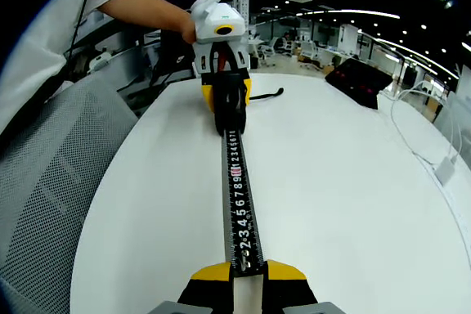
Edge to edge, the black tape measure spans 0.025 meters.
